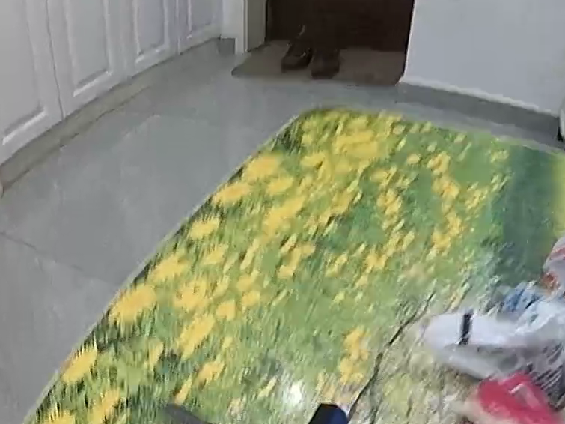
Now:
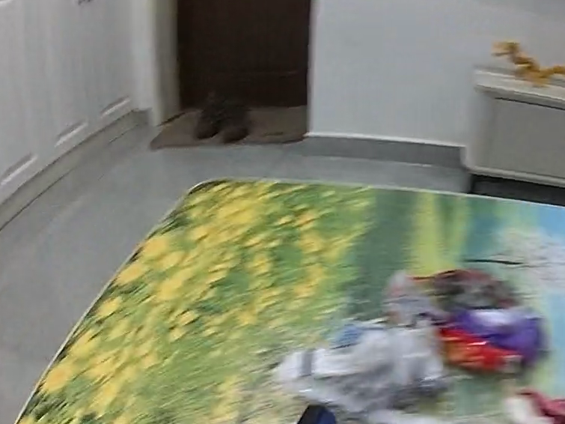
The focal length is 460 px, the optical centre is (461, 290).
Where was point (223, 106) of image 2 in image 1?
[312, 42]
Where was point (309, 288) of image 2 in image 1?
[447, 238]
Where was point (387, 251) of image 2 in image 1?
[529, 211]
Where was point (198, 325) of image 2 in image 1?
[316, 263]
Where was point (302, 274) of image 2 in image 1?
[440, 221]
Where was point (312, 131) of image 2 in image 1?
[406, 78]
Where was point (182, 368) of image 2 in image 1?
[294, 311]
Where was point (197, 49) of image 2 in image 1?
out of view
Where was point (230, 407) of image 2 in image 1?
[356, 366]
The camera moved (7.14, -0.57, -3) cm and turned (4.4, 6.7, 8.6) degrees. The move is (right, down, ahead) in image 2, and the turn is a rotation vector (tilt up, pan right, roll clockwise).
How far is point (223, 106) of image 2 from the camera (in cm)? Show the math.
Same point in image 1: (312, 42)
Lens distortion: too large to triangulate
Depth by eye ≈ 175.6 cm
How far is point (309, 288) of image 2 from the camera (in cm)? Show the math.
Same point in image 1: (447, 238)
Lens distortion: too large to triangulate
Depth by eye ≈ 35.8 cm
